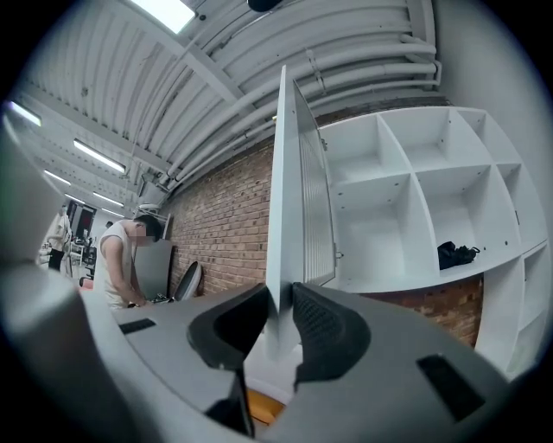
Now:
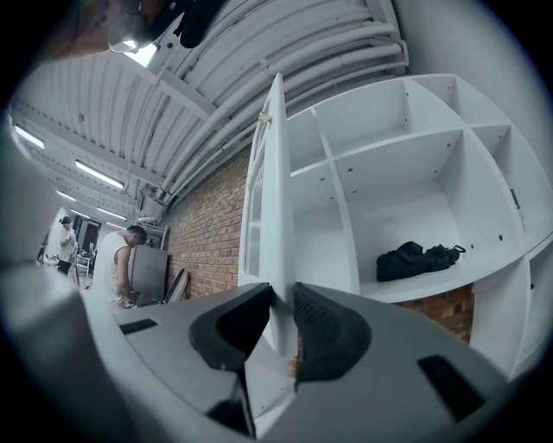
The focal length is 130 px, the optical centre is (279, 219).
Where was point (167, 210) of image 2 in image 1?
[169, 198]
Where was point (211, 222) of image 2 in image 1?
[232, 213]
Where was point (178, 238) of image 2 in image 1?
[185, 228]
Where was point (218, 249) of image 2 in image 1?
[243, 242]
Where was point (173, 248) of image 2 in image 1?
[178, 239]
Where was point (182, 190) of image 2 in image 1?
[189, 177]
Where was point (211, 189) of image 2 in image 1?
[228, 177]
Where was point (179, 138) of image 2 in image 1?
[193, 120]
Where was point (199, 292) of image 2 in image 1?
[216, 287]
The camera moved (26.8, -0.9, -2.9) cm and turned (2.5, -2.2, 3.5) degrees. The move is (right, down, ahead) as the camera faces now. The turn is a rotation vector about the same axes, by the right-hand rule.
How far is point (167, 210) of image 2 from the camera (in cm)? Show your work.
Match in image 1: (169, 198)
Lens distortion: too large to triangulate
Estimated depth ≈ 255.8 cm
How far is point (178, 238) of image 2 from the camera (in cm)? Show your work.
Match in image 1: (185, 228)
Lens distortion: too large to triangulate
Estimated depth ≈ 161.8 cm
